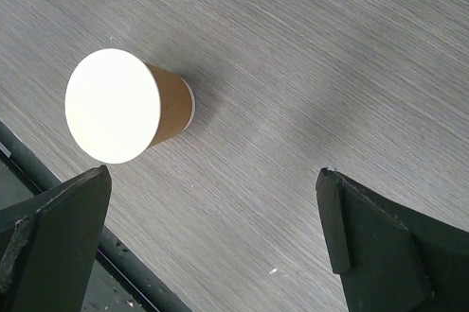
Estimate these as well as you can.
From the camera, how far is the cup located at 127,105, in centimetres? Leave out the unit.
27.9
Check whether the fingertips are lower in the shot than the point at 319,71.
yes
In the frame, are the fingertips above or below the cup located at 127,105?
below
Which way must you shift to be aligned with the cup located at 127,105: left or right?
left
